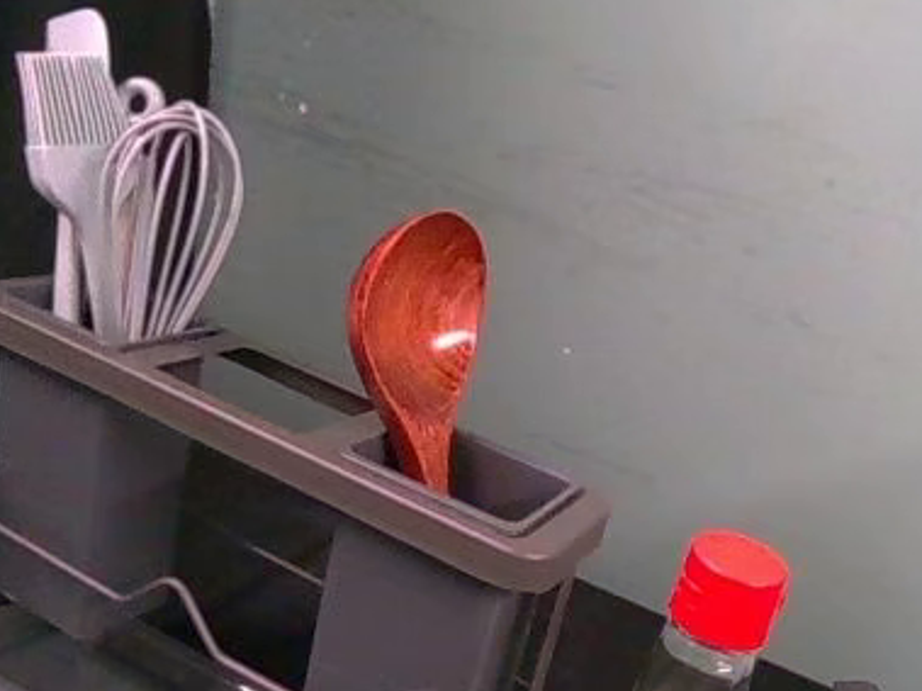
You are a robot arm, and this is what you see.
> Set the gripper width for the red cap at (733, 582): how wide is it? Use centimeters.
Close to 2.8 cm.
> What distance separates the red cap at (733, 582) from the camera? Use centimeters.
It's about 25.9 cm away.
